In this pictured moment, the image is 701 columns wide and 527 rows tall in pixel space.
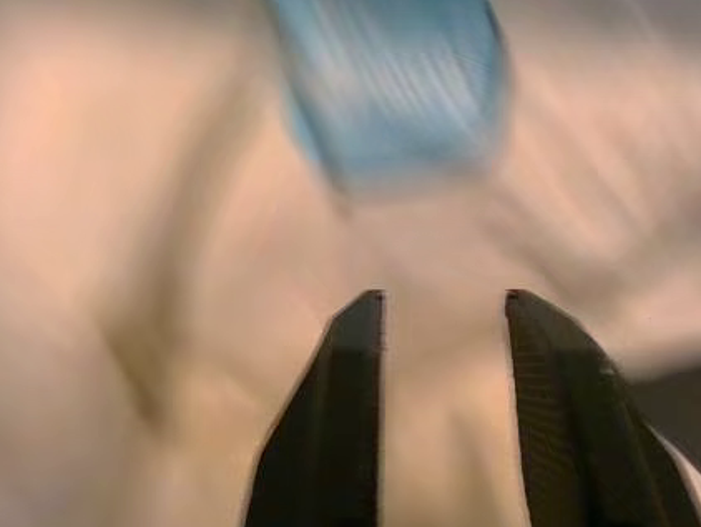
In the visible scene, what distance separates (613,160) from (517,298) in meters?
0.083

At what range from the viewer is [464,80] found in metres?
0.158

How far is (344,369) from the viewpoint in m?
0.084

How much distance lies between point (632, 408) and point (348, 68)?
101mm

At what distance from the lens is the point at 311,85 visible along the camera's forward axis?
14.9 centimetres

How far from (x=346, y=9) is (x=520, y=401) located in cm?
10.2

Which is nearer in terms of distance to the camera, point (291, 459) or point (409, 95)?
point (291, 459)

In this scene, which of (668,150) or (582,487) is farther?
(668,150)

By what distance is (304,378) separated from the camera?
83mm

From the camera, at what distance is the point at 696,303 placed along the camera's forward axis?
0.728 ft

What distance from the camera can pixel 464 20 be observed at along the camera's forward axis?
16.3 cm

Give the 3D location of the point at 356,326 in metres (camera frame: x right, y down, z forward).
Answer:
(0.001, 0.009, 0.093)

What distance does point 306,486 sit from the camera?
72mm

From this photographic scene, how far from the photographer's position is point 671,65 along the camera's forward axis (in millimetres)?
174

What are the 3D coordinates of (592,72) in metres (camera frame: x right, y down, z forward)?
(0.061, -0.048, 0.167)

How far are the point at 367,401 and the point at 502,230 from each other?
97 millimetres

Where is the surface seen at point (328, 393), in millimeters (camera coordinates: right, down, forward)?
(-3, 15, 81)

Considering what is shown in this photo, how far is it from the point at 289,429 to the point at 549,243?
0.361ft

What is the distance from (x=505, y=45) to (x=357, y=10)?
0.123 ft

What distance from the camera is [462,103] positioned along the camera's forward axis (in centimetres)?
15.6

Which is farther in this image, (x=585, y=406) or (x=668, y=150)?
(x=668, y=150)
